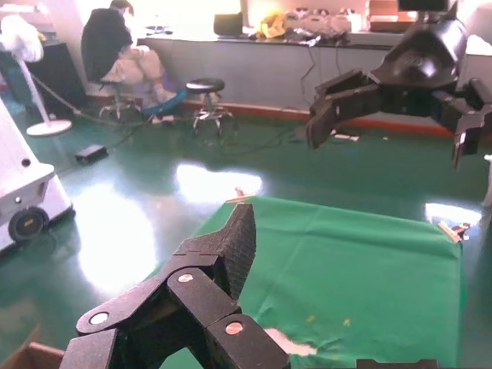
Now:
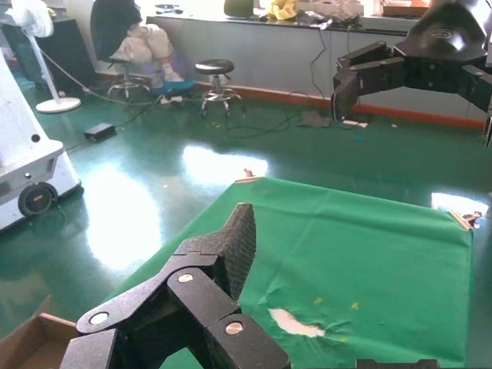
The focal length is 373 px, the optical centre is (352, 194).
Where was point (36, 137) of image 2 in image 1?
[26, 162]
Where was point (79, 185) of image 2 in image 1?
[70, 208]
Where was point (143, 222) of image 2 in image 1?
[135, 243]
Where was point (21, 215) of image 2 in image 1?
[11, 241]
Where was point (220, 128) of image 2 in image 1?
[212, 146]
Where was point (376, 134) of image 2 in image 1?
[367, 148]
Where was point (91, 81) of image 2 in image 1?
[82, 103]
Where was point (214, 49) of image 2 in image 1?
[205, 68]
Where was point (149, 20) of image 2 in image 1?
[139, 41]
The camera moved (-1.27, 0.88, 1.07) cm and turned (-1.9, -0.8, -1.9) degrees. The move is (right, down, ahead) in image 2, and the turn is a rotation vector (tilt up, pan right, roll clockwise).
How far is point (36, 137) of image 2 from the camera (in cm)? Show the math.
Same point in image 1: (26, 162)
Lens distortion: small
Without the rotation = (26, 162) rotated by (1.9, 0.8, 1.9) degrees = (35, 139)
Shift in y = 139 - 137 = 2 px, too small to triangulate
Depth ~ 225.0 cm
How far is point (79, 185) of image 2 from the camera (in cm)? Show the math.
Same point in image 1: (70, 208)
Lens distortion: small
Without the rotation = (70, 208) rotated by (1.9, 0.8, 1.9) degrees = (78, 186)
Shift in x = 78 - 79 = -1 px, too small to triangulate
Depth ~ 245.0 cm
